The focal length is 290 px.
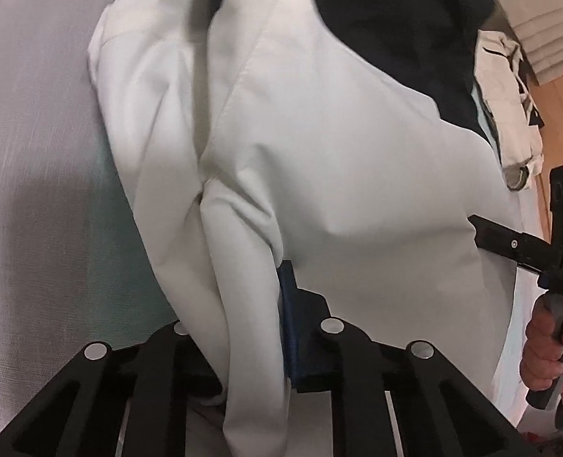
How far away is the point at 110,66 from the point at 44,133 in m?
0.043

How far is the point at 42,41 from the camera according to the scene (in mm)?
90

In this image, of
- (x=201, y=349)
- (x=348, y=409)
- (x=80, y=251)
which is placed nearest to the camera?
(x=348, y=409)

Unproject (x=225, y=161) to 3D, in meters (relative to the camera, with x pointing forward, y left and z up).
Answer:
(0.099, 0.019, 0.023)

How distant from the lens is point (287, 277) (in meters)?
0.102

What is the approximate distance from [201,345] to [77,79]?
13.0 centimetres

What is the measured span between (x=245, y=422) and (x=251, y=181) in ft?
0.254

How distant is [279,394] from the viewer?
0.072 meters

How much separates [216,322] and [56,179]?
8.8 centimetres

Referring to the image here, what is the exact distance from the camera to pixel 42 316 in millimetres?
82

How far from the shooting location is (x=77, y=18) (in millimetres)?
102

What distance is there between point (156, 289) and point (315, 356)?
7.2 cm

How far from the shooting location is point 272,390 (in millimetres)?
72

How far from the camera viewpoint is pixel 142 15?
113 millimetres

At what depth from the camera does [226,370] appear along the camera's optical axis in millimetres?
73

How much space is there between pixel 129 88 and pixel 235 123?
0.163ft

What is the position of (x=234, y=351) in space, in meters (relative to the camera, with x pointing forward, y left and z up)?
(0.075, 0.012, -0.034)

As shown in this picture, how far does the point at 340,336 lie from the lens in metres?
0.078

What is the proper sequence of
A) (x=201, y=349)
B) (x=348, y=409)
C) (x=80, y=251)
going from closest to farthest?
1. (x=348, y=409)
2. (x=201, y=349)
3. (x=80, y=251)

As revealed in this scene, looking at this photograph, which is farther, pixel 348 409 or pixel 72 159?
pixel 72 159

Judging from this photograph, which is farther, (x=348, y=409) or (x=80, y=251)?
(x=80, y=251)

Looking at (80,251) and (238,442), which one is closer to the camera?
(238,442)

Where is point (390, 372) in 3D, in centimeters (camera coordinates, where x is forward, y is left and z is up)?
(7.0, -3.0, -4.0)
